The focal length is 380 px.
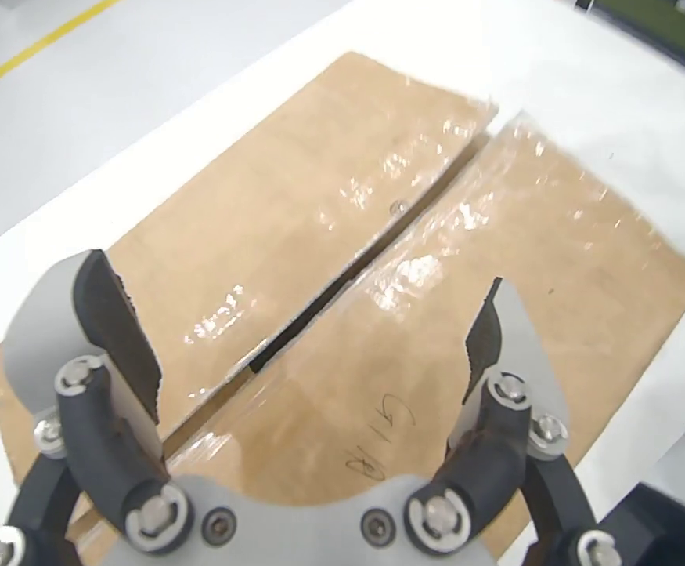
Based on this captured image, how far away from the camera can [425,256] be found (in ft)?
0.63

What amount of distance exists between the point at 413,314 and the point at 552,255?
7.3 cm

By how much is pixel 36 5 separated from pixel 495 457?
8.837 feet

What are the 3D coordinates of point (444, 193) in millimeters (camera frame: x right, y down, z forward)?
(54, -47, 202)

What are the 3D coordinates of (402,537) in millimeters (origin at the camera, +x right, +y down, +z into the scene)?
(9, 40, 61)

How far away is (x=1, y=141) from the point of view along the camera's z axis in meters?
1.31

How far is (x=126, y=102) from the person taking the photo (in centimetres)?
132.4

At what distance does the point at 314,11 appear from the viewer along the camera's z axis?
1426mm

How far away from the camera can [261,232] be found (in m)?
0.20

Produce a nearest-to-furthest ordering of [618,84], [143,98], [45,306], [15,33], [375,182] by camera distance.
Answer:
[45,306] < [375,182] < [618,84] < [143,98] < [15,33]

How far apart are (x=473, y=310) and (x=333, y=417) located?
8.1 centimetres

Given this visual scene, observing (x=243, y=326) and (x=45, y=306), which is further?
(x=243, y=326)

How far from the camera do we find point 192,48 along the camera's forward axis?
1.40m

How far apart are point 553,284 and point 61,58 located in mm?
2113

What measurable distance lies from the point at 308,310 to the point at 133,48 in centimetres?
182.2

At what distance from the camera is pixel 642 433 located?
1.024ft

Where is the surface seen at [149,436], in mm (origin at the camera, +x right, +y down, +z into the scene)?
(-45, 36, 85)

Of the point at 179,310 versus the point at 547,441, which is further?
the point at 179,310

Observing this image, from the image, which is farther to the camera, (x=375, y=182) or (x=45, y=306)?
(x=375, y=182)

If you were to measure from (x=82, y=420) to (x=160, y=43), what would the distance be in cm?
185.2

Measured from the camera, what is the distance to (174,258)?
0.20 metres

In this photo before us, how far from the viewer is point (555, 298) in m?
0.18

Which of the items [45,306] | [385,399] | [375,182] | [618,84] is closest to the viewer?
[45,306]
